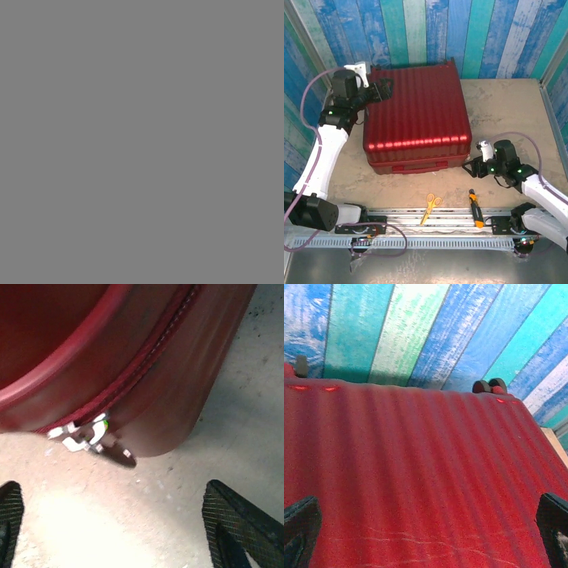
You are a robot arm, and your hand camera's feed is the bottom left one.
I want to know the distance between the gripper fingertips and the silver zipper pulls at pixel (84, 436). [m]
Something like 0.040 meters.
